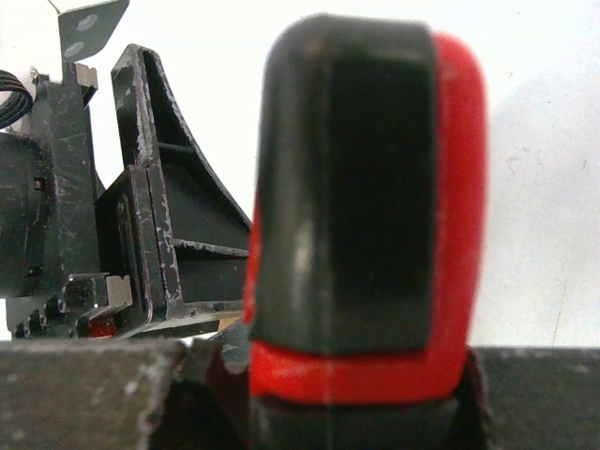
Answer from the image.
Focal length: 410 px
Along the camera's viewing axis, the spot at pixel 493,106 is 37.0 cm out.
The spot at pixel 573,134 is at a depth of 35.0 cm.
The spot at pixel 85,395 appears at a camera distance of 3.8 cm.
Between the spot at pixel 94,36 and the spot at pixel 465,45, the greater distance from the camera belongs to the spot at pixel 465,45.
In this image, the depth of the spot at pixel 35,336 is roughly 14.7 cm.
The estimated distance from the spot at pixel 94,36 to the spot at pixel 85,395 is 19.6 cm.
